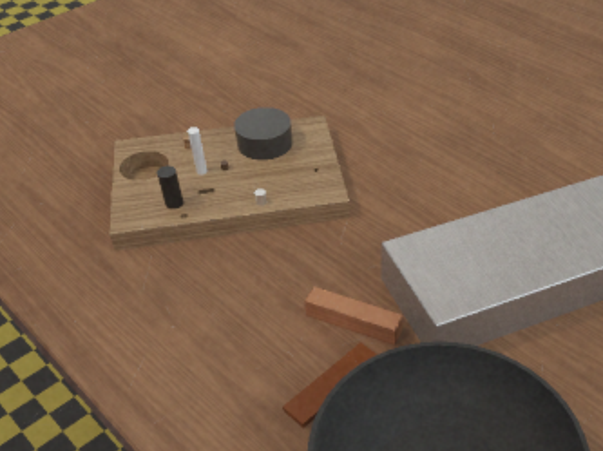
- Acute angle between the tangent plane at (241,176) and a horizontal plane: 0°
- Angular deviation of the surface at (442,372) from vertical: 29°
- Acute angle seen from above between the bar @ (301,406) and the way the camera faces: 51°
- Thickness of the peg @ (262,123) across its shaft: 2 inches
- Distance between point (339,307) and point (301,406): 3 inches
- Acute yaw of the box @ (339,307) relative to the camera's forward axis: 59°
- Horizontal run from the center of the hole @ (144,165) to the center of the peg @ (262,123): 4 inches
